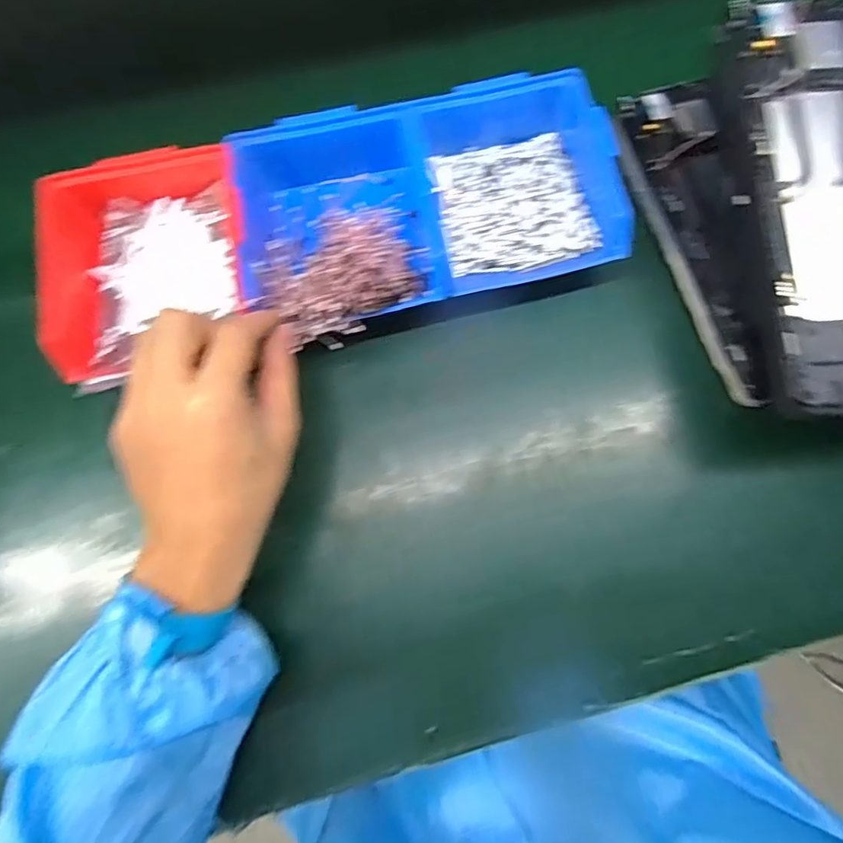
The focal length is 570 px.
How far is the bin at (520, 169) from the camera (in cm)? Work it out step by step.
Opposite edges: (497, 78), (548, 279)
Actual span ≈ 14.5 cm
Span in the image = √((548 − 497)² + (279 − 78)²) = 207 px
Depth = focal length × actual span ÷ span in the image = 570 × 14.5 ÷ 207 = 39.9 cm
